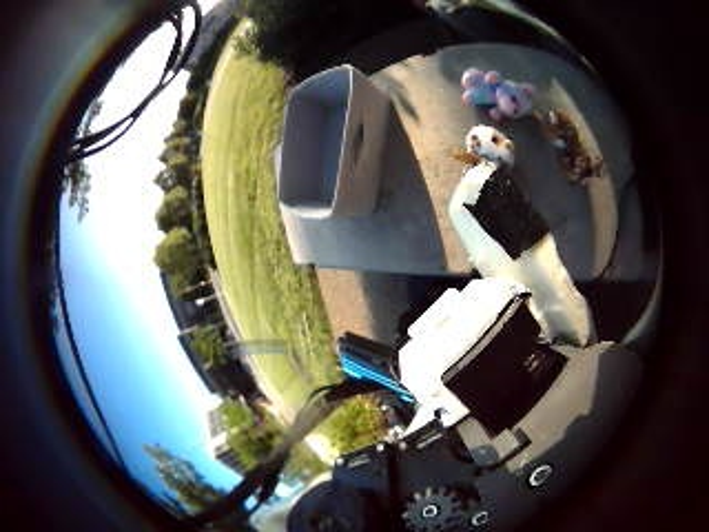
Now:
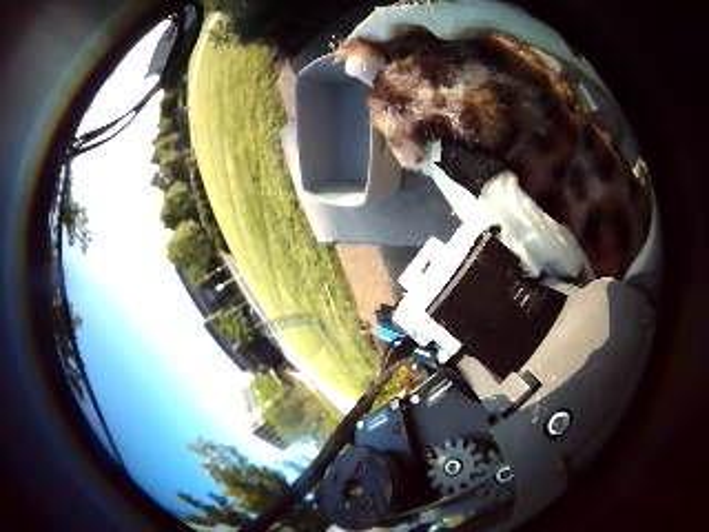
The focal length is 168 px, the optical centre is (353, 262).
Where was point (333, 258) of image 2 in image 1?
[313, 286]
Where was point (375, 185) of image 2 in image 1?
[345, 200]
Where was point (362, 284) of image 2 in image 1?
[340, 317]
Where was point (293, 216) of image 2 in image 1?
[280, 238]
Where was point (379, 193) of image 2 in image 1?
[351, 211]
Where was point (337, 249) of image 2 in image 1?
[318, 277]
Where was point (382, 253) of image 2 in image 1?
[362, 285]
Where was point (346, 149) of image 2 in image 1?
[328, 169]
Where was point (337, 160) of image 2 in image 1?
[319, 179]
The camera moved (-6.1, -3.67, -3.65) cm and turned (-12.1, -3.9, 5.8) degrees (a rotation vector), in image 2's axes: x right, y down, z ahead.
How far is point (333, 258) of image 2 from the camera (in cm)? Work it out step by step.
In image 1: (313, 286)
Lens distortion: small
Corrected for the turn = (313, 286) rotated by (12.1, 3.9, -5.8) degrees = (326, 254)
Shift in x = 326 - 333 = -7 px, too small to triangulate
Depth by eye ≈ 187.4 cm
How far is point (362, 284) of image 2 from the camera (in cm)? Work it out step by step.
In image 1: (340, 317)
Lens distortion: small
Corrected for the turn = (340, 317) rotated by (12.1, 3.9, -5.8) degrees = (355, 280)
Shift in x = 355 - 362 = -7 px, too small to triangulate
Depth by eye ≈ 176.5 cm
